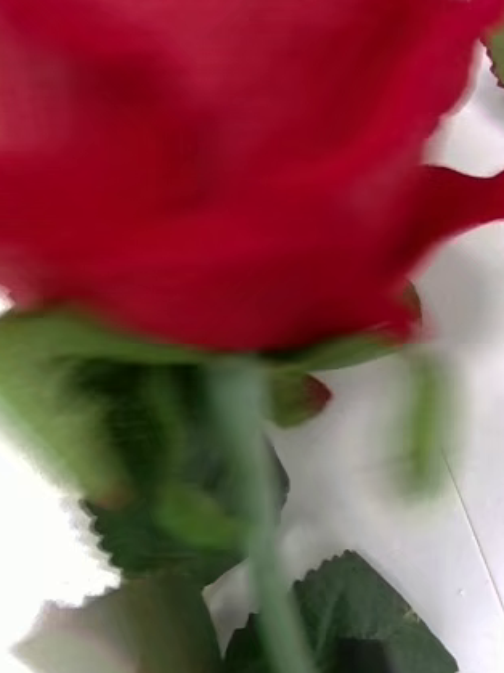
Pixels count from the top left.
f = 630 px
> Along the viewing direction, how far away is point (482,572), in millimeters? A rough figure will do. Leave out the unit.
123
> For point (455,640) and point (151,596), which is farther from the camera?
point (455,640)
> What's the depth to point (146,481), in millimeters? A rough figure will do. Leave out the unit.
93
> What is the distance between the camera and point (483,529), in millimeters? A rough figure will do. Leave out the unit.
124
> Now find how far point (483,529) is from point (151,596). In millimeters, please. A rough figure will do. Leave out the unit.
69
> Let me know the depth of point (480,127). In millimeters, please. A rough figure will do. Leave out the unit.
126
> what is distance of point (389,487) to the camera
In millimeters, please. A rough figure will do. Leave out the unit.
120
